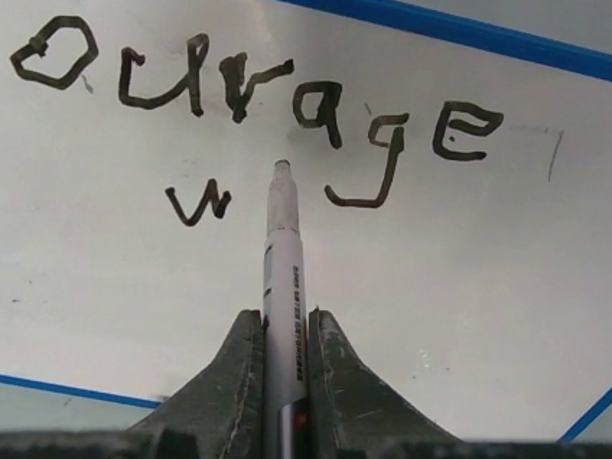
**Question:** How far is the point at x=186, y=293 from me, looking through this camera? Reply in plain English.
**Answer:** I'd estimate 239 millimetres.

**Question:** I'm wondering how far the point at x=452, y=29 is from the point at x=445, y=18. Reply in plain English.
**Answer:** Straight line: 3 millimetres.

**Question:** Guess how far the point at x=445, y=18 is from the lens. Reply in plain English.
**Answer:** The depth is 162 millimetres.

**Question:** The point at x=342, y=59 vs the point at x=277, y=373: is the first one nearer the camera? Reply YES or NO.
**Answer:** NO

